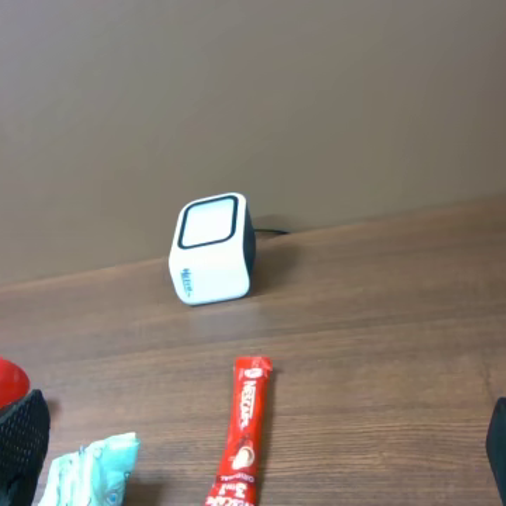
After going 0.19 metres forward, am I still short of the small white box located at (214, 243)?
yes
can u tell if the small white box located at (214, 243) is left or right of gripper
left
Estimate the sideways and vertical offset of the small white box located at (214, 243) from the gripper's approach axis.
left: 0.063 metres, down: 0.133 metres
